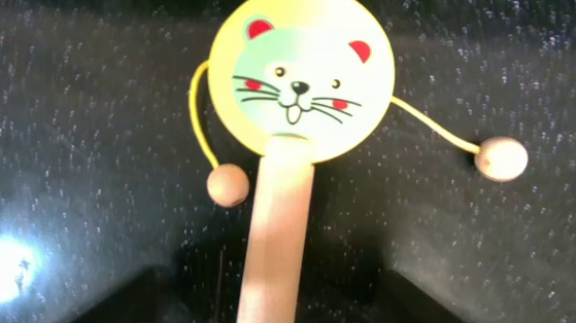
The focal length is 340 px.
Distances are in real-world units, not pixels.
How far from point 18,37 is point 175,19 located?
4.9cm

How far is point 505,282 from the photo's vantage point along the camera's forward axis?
101mm

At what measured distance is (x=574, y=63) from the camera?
104mm

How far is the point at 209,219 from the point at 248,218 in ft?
0.039

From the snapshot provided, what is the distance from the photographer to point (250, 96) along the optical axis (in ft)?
0.290

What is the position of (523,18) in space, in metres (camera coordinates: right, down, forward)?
(0.070, -0.043, 0.104)

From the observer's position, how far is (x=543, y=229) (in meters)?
0.102

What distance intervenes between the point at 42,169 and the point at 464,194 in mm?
127

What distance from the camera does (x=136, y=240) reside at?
99mm

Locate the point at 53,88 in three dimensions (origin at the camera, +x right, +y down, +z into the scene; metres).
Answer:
(-0.072, -0.022, 0.100)

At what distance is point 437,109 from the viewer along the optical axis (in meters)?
0.102

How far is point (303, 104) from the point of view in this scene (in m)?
0.088

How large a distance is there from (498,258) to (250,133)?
0.081 m

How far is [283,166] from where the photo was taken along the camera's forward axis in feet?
0.291

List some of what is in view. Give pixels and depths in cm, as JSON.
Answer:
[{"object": "rattle drum", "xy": [300, 75], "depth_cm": 8.7}]
